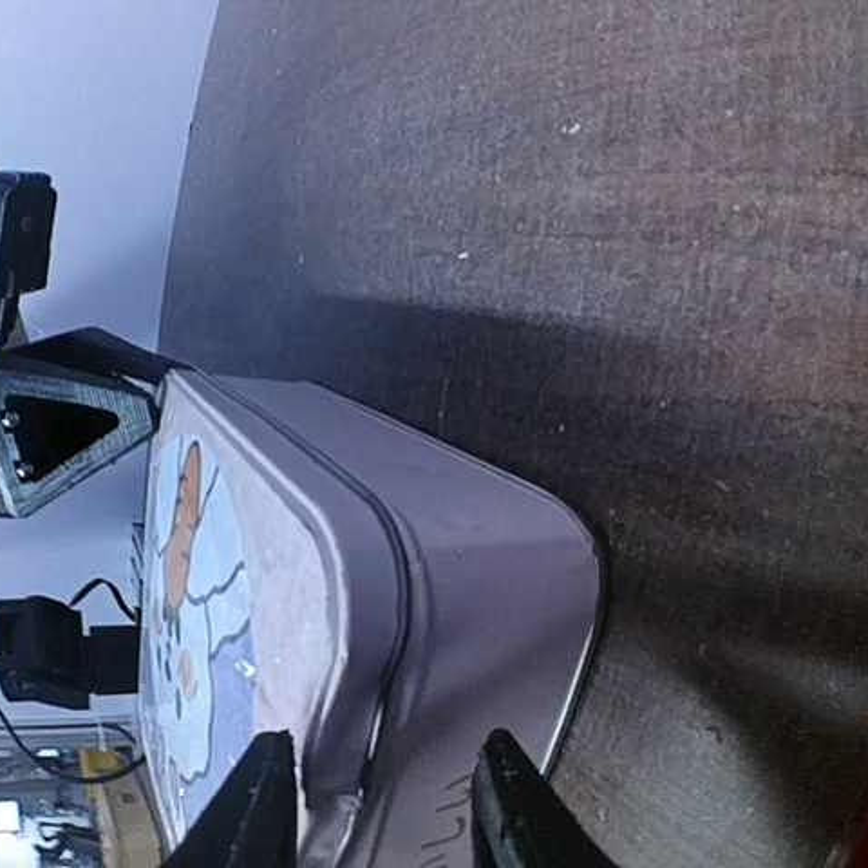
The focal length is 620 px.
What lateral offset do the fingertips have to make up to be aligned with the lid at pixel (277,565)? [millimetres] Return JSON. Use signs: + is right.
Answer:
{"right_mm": -18}
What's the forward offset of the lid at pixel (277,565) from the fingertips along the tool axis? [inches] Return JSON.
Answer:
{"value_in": 0.8}
